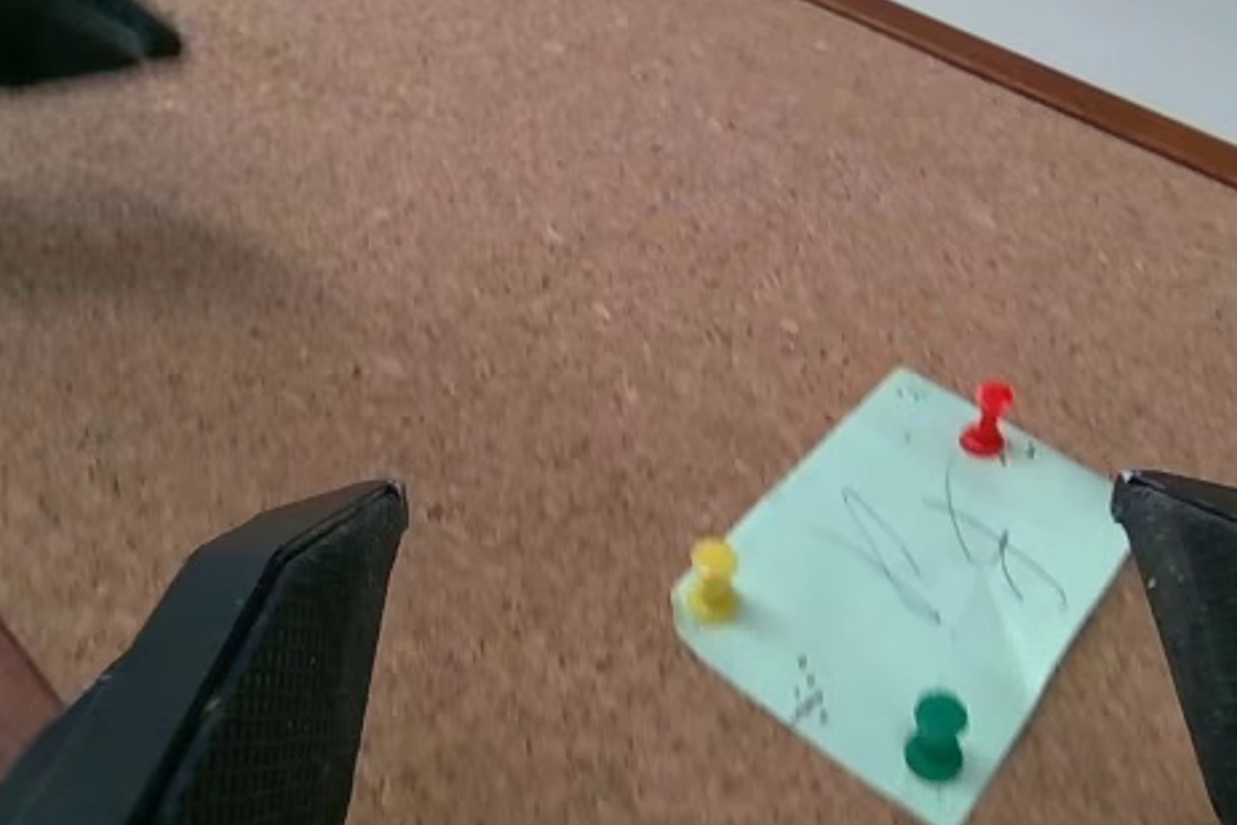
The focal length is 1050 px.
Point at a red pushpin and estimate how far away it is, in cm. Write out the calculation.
Position in the image: (989, 417)
Edge pixels: (980, 458), (991, 379)
Size in the image = sqrt((991 - 980)^2 + (458 - 379)^2) = 80 px
True size: about 1.4 cm
Depth = focal length * true size / size in the image = 1050 * 1.4 / 80 = 18.4 cm
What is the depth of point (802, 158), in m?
0.25
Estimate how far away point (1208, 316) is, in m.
0.22
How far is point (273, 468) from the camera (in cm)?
16.6
